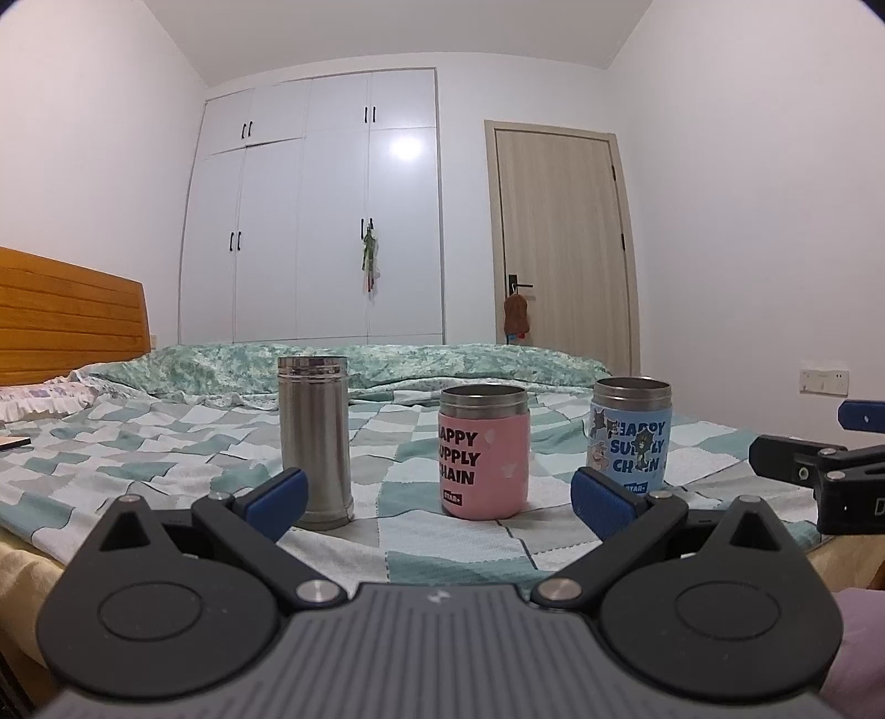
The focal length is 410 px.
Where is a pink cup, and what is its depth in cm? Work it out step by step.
Location: (484, 420)
Endpoints: (439, 452), (529, 452)
Apparent span = 529 - 439 = 90 px
Real span ~ 7.6 cm
Depth = focal length * real span / apparent span = 410 * 7.6 / 90 = 34.6 cm
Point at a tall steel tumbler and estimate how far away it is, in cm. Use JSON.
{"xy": [315, 438], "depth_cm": 32.4}
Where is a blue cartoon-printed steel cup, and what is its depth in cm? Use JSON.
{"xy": [631, 413], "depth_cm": 32.9}
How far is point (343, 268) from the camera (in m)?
2.311
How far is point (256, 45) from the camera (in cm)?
193.9
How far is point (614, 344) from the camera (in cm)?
238.6
